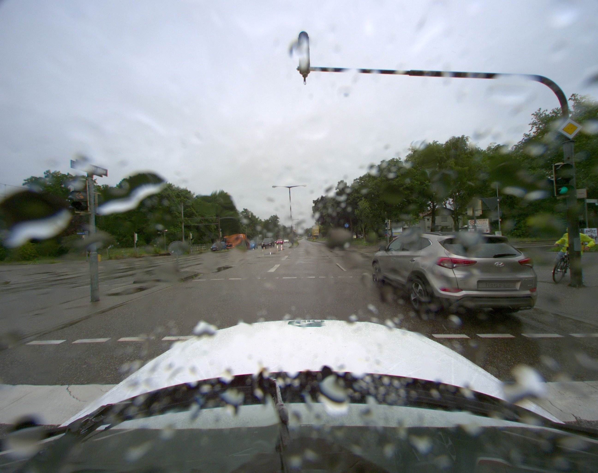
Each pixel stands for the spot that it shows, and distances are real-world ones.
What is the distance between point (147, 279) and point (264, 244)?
32664 mm

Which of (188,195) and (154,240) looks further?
(188,195)

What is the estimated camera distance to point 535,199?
88.9 feet

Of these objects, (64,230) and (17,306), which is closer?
(17,306)

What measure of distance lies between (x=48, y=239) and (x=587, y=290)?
5695 cm

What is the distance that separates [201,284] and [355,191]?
3706 cm

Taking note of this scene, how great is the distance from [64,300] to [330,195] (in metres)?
49.2

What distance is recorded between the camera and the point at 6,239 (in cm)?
377

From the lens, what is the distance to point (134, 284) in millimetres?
8149

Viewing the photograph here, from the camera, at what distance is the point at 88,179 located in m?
6.06

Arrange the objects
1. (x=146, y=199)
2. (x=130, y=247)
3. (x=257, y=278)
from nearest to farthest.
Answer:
1. (x=257, y=278)
2. (x=146, y=199)
3. (x=130, y=247)

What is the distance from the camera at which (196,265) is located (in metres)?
14.2

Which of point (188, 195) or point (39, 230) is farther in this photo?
point (188, 195)

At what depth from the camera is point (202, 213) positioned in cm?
6338

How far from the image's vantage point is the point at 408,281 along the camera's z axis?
16.3 feet

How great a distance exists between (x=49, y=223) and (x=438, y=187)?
227 feet

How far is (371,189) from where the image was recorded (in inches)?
1515

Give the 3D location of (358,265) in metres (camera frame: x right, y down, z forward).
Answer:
(2.84, 1.52, 11.42)

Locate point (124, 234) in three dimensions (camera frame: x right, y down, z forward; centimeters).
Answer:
(-3615, -8, 4534)

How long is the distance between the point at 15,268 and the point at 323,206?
51.5 m

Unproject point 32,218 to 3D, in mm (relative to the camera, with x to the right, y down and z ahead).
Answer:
(-42219, -2527, 34939)

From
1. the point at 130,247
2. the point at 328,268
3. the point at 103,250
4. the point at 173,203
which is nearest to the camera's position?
the point at 328,268

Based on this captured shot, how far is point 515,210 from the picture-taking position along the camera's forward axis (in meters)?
28.6
